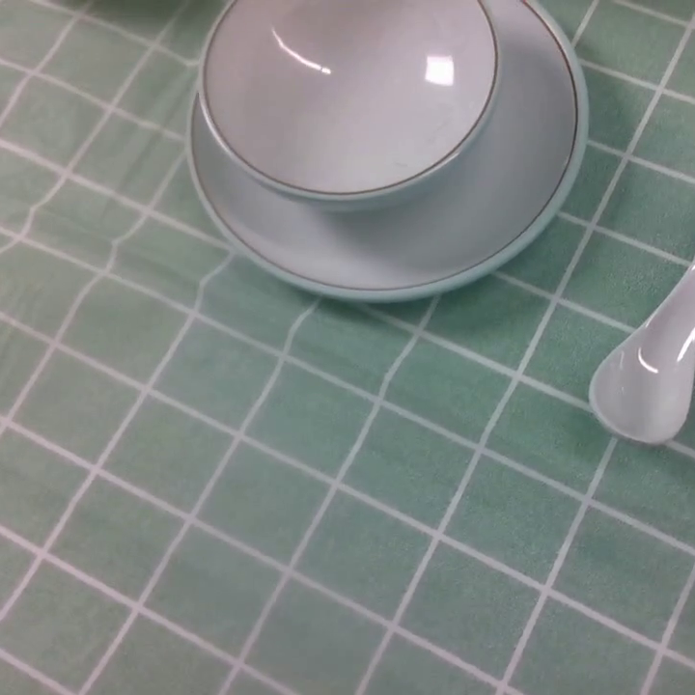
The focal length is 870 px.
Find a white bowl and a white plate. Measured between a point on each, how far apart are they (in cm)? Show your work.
White bowl: pixel (349, 83), depth ~ 36.5 cm
White plate: pixel (392, 254), depth ~ 38.2 cm
Difference across the image ~ 7.1 cm
Depth difference = 38.2 - 36.5 = 1.7 cm
Distance = sqrt(difference across the image**2 + depth difference**2) = sqrt(7.1**2 + 1.7**2) = 7.3 cm
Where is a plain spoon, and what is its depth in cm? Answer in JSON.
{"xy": [641, 389], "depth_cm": 36.4}
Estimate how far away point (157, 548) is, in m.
0.359
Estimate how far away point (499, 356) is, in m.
0.377
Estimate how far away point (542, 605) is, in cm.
34.3
